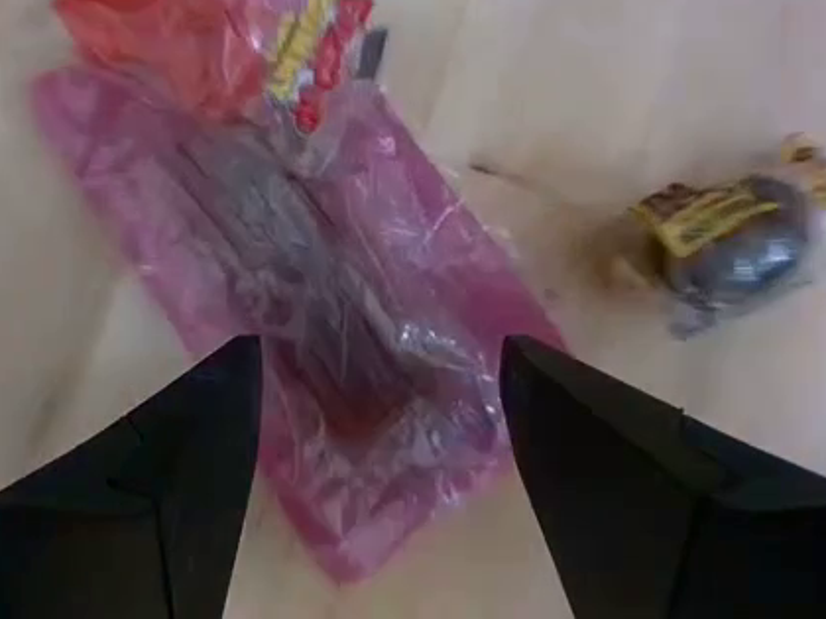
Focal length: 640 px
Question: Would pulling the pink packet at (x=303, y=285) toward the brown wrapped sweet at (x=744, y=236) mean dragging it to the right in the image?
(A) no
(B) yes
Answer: (B)

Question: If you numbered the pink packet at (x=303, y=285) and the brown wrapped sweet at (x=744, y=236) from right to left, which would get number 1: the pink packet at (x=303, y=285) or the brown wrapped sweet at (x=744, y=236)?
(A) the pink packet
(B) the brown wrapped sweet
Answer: (B)

